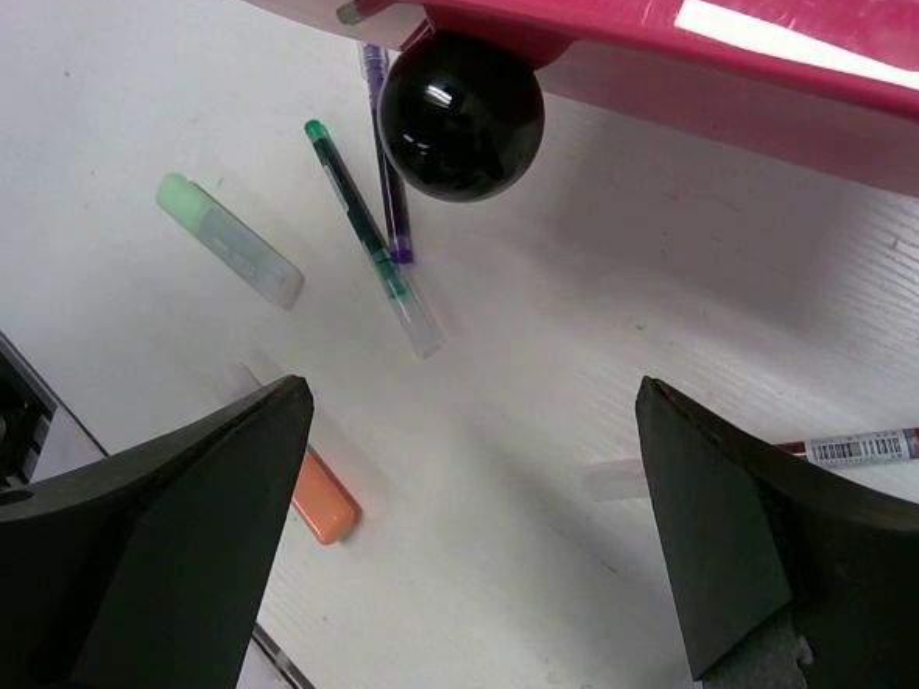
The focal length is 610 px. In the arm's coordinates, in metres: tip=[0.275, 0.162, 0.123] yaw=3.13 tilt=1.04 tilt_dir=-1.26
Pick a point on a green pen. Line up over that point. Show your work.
Green pen: at (424, 334)
Where the gripper would land: (612, 383)
Gap right in the picture ≈ -0.088 m
Gap up in the picture ≈ 0.021 m
Picture right, in the arm's axes = (cos(yaw), sin(yaw)) = (cos(3.13), sin(3.13)) = (-1.000, 0.012)
Picture up, in the arm's axes = (-sin(yaw), cos(yaw)) = (-0.012, -1.000)
Move = gap right × picture right + gap up × picture up = -0.088 × (-1.000, 0.012) + 0.021 × (-0.012, -1.000) = (0.088, -0.022) m
New position = tip + move = (0.275, 0.162) + (0.088, -0.022) = (0.363, 0.140) m
Length of the move = √(0.088² + (-0.022)²) = 0.091 m
Lined up already (within 0.02 m)? 0.091 ≥ 0.02, so no
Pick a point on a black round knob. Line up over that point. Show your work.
Black round knob: at (461, 103)
Where the gripper would land: (612, 383)
Gap right in the picture ≈ 0.022 m, after correcting for the viewing angle (in raw pixels, the point is left of the landing spot)
Gap up in the picture ≈ 0.051 m
Picture right, in the arm's axes = (cos(yaw), sin(yaw)) = (cos(3.13), sin(3.13)) = (-1.000, 0.012)
Picture up, in the arm's axes = (-sin(yaw), cos(yaw)) = (-0.012, -1.000)
Move = gap right × picture right + gap up × picture up = 0.022 × (-1.000, 0.012) + 0.051 × (-0.012, -1.000) = (-0.023, -0.051) m
New position = tip + move = (0.275, 0.162) + (-0.023, -0.051) = (0.252, 0.111) m
Length of the move = √((-0.023)² + (-0.051)²) = 0.056 m
Lined up already (within 0.02 m)? 0.056 ≥ 0.02, so no
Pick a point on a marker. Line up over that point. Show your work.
Marker: at (402, 256)
Where the gripper would land: (612, 383)
Gap right in the picture ≈ -0.101 m
Gap up in the picture ≈ 0.058 m
Picture right, in the arm's axes = (cos(yaw), sin(yaw)) = (cos(3.13), sin(3.13)) = (-1.000, 0.012)
Picture up, in the arm's axes = (-sin(yaw), cos(yaw)) = (-0.012, -1.000)
Move = gap right × picture right + gap up × picture up = -0.101 × (-1.000, 0.012) + 0.058 × (-0.012, -1.000) = (0.100, -0.059) m
New position = tip + move = (0.275, 0.162) + (0.100, -0.059) = (0.375, 0.103) m
Length of the move = √(0.100² + (-0.059)²) = 0.116 m
Lined up already (within 0.02 m)? 0.116 ≥ 0.02, so no
